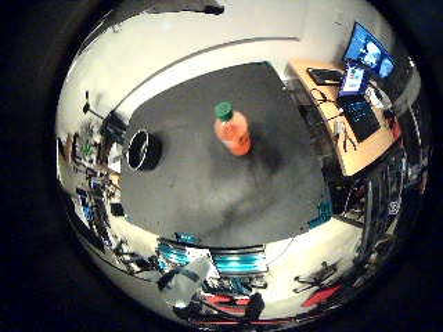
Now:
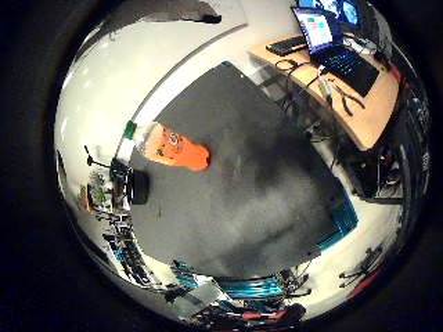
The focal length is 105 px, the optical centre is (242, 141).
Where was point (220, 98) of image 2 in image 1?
[262, 99]
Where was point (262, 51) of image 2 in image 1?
[301, 70]
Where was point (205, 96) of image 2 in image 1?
[246, 89]
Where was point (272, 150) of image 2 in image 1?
[296, 156]
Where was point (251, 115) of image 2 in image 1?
[287, 126]
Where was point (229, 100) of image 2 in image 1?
[270, 104]
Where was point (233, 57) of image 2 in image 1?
[273, 60]
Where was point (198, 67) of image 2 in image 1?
[241, 55]
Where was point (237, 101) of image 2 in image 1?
[277, 109]
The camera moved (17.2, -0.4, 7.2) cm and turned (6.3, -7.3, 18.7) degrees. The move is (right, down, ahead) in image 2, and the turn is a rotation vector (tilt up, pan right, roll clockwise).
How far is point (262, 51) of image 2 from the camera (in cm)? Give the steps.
Match in image 1: (301, 70)
Lens distortion: too large to triangulate
Depth ≈ 45.1 cm
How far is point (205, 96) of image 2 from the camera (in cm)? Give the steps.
Match in image 1: (246, 89)
Lens distortion: too large to triangulate
Depth ≈ 43.4 cm
